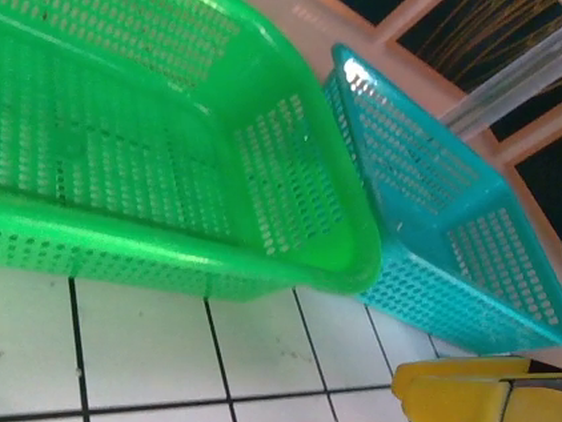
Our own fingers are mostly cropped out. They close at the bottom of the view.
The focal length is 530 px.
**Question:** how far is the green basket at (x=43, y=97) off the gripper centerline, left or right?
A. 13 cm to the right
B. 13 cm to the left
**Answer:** B.

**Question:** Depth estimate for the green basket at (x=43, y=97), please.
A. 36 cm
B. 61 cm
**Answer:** A.

